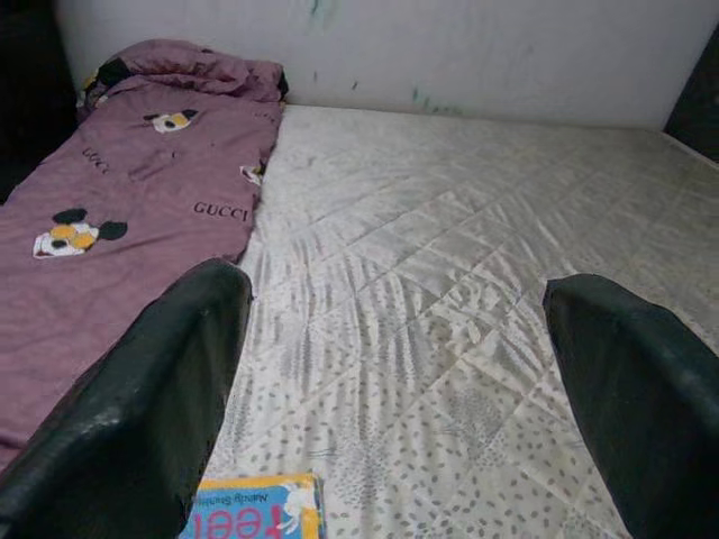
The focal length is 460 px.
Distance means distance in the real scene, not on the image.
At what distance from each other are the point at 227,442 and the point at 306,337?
0.174 metres

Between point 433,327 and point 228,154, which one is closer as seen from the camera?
point 433,327

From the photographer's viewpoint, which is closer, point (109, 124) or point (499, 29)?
point (109, 124)

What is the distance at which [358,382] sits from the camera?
1.856ft

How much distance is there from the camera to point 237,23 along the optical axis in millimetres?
1219

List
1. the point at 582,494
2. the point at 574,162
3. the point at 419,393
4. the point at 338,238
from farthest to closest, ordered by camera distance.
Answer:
the point at 574,162
the point at 338,238
the point at 419,393
the point at 582,494

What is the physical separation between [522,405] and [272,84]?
1.008m

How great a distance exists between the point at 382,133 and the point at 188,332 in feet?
4.019

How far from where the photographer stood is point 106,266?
2.190 ft

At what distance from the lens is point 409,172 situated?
1053 mm

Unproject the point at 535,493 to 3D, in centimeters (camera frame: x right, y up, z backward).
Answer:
(18.1, -23.7, -47.3)

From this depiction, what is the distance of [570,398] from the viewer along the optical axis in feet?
0.310

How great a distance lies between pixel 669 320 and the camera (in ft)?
0.239

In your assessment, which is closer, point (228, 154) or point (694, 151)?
point (228, 154)

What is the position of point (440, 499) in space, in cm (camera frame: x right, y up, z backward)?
(8.1, -23.6, -45.9)

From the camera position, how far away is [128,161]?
901mm

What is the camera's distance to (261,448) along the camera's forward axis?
1.584ft

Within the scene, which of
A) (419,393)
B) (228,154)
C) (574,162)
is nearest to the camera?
(419,393)

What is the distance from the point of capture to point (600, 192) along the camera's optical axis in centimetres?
108.5

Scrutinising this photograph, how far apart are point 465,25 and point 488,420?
114.1cm

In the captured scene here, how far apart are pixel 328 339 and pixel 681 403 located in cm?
56.8

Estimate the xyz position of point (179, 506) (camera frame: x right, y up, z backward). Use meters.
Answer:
(-0.028, -0.038, -0.071)

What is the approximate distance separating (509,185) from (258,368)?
0.748m
